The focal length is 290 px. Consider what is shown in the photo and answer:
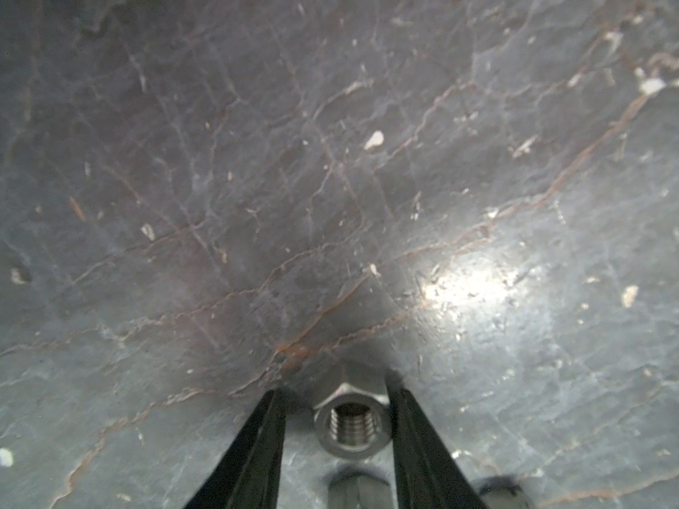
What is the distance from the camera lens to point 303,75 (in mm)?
73

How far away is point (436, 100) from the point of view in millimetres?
74

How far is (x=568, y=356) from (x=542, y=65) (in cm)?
8.2

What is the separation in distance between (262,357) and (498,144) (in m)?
0.093

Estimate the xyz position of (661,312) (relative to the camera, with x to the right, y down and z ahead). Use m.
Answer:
(0.099, 0.017, 0.089)

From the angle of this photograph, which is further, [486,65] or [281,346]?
[281,346]

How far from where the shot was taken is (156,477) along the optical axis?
0.109 metres

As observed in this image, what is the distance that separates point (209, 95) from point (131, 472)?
129mm

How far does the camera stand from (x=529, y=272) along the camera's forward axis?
0.283 ft

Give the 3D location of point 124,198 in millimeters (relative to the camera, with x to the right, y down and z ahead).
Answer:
(-63, -15, 82)

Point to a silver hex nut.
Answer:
[349,425]

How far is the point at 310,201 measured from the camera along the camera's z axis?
82 mm

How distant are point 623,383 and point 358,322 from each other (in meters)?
0.089

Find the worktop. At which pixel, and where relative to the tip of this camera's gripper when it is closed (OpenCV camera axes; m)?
(143, 221), offset (-0.056, -0.057, -0.012)

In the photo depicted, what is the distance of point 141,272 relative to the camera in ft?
0.288

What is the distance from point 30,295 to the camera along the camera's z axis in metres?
0.090

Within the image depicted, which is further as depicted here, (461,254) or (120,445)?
(120,445)

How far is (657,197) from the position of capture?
80 mm
